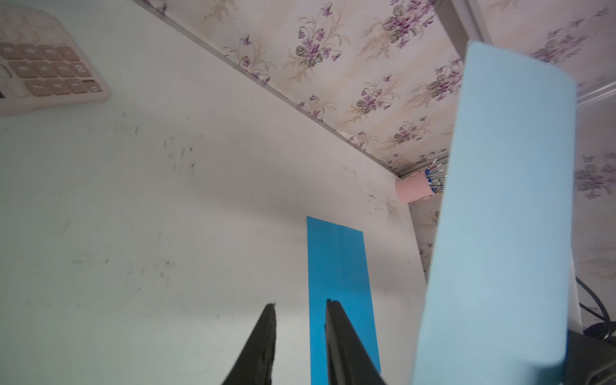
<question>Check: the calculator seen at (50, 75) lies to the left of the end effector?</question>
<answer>yes</answer>
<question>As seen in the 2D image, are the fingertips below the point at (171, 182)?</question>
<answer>Yes.</answer>
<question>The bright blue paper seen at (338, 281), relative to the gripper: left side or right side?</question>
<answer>From what I can see, right.</answer>
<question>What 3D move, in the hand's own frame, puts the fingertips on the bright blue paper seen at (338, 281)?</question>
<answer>Shift 77 millimeters right, 301 millimeters down and 281 millimeters forward.</answer>
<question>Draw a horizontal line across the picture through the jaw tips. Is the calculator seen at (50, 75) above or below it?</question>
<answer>The calculator seen at (50, 75) appears above the jaw tips in the picture.</answer>
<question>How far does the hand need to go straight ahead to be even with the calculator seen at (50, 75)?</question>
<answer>Close to 226 millimeters.</answer>
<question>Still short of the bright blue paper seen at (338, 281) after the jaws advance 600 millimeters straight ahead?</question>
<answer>no</answer>
